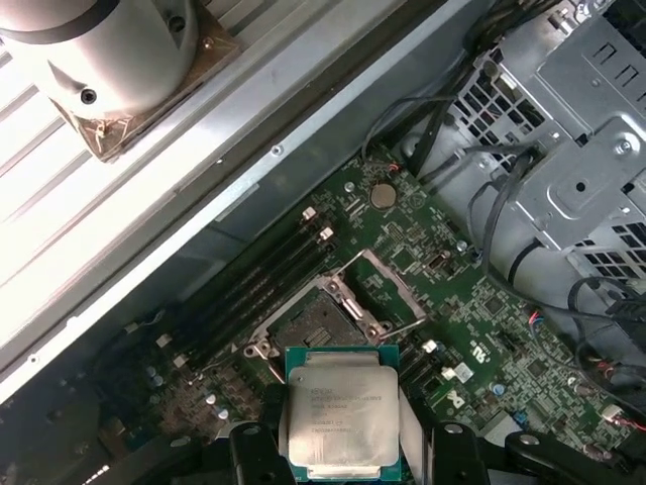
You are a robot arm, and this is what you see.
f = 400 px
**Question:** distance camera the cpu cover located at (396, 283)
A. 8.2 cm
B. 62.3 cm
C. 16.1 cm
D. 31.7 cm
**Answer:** D. 31.7 cm

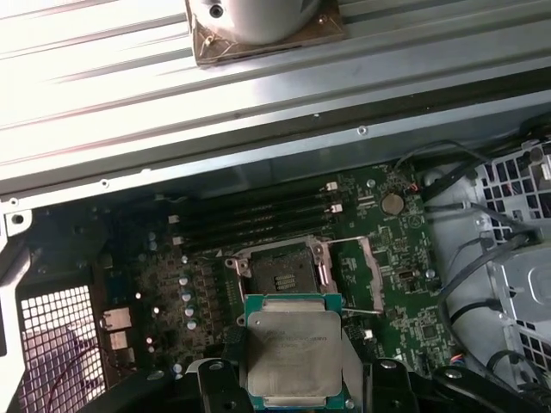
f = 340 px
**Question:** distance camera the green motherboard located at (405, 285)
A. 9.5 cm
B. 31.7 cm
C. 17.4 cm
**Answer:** B. 31.7 cm

